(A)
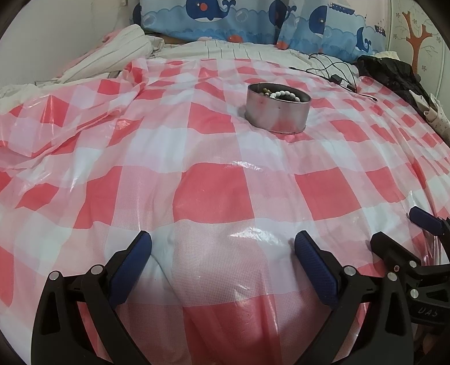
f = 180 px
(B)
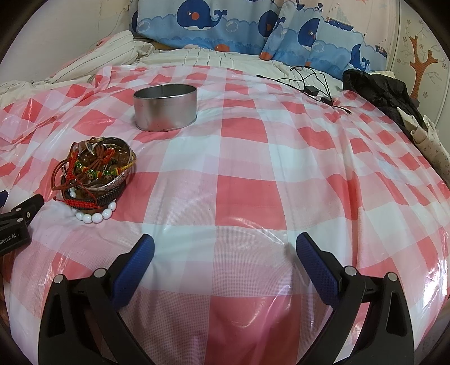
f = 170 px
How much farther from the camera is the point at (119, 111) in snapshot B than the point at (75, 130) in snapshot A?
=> 53 millimeters.
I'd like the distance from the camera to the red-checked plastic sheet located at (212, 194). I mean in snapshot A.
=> 134 millimeters.
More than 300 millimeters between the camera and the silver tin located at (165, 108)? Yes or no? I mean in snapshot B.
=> No.
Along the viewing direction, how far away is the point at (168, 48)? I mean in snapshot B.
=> 711 millimeters.
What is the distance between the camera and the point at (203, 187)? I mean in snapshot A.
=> 137 millimeters.
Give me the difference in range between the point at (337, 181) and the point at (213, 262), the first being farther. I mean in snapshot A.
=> 62 millimeters.
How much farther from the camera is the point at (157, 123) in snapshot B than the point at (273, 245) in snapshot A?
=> 100 millimeters.
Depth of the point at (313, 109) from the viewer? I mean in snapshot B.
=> 308 millimeters.
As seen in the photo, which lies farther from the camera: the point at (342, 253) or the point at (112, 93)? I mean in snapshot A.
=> The point at (112, 93).
